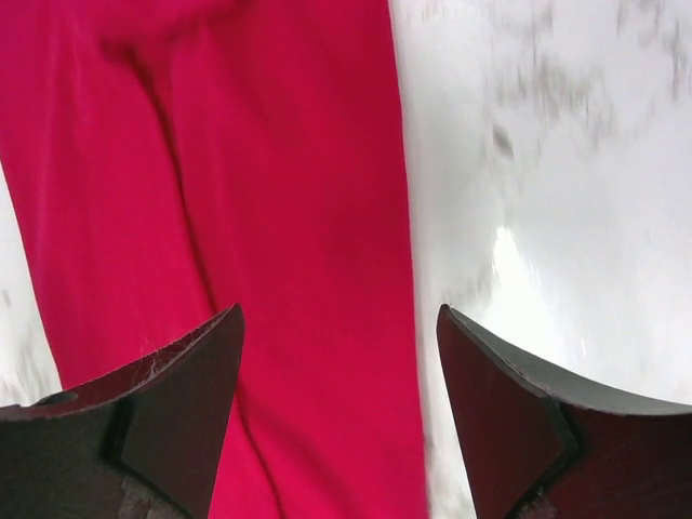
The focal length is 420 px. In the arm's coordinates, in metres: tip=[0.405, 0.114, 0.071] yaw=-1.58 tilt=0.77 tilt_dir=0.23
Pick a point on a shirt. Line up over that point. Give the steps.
Shirt: pixel (237, 162)
Where the gripper would land: (365, 289)
Offset right in the image ≈ -0.061 m
Offset up in the image ≈ 0.060 m
Image right, in the arm's axes = (cos(yaw), sin(yaw)) = (cos(-1.58), sin(-1.58)) = (-0.009, -1.000)
Image up, in the arm's axes = (-sin(yaw), cos(yaw)) = (1.000, -0.009)
Move = offset right × image right + offset up × image up = -0.061 × (-0.009, -1.000) + 0.060 × (1.000, -0.009) = (0.061, 0.060) m
Target = tip + move = (0.405, 0.114) + (0.061, 0.060) = (0.466, 0.174) m
Length of the move = √(0.061² + 0.060²) = 0.086 m
Lined up to begin with (within 0.02 m)? 0.086 ≥ 0.02, so no
